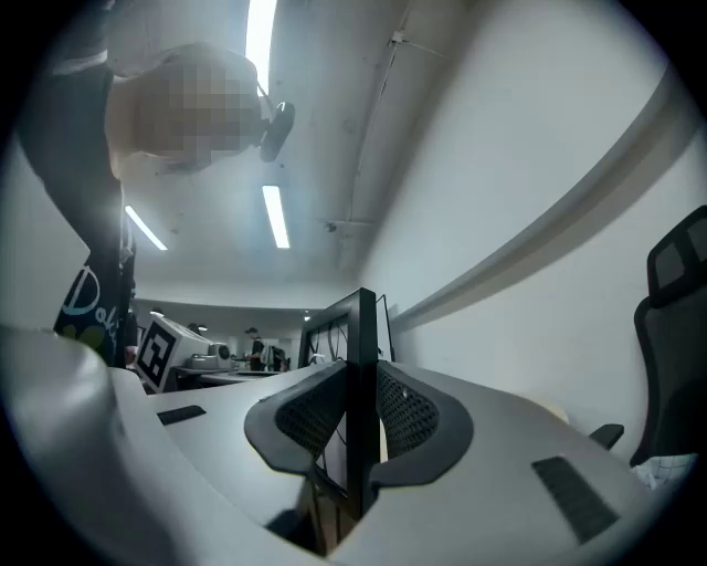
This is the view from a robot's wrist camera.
Q1. What's the distance to the point at (239, 262) from the camera position? [metres] Digits only.
A1. 3.27

Q2. Estimate depth: the point at (363, 201). [metres] Digits only.
A2. 2.20

Q3. Farther one, the point at (494, 325) or the point at (229, 287)?
A3. point at (229, 287)

Q4. Estimate the camera's range to the point at (297, 200). [metres] Digits only.
A4. 2.15

Q5. How far is the point at (503, 213) from me, looking through this camera? [metres] Digits only.
A5. 0.62

Q6. Given 0.8 m, is the point at (322, 135) nearer the camera than that? (yes/no)
A6. no

Q7. Estimate the distance that separates the point at (239, 262) and the point at (229, 287). [metres] Digits only.
A7. 0.61

